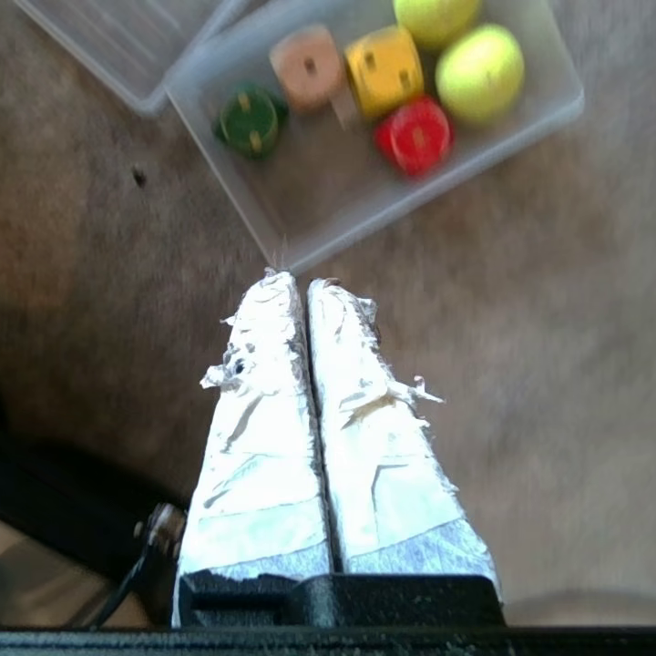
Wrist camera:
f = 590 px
**From the red die @ <413, 135>, in which camera directions and by how much does the yellow die @ <384, 65> lie? Left/right, up/down, forward/back please.**
Left by 0.026 m; up by 0.050 m; back by 0.015 m.

**Would the robot find the red die @ <413, 135> too wide for its fingers, which open to 0.1 m?**
No.

